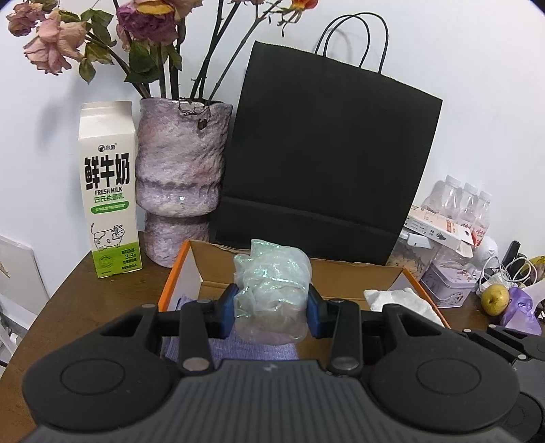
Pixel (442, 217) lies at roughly 15.0in from the camera.
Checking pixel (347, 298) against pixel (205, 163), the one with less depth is pixel (205, 163).
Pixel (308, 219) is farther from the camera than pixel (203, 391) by 11.0in.
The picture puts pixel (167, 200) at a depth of 11.5in.
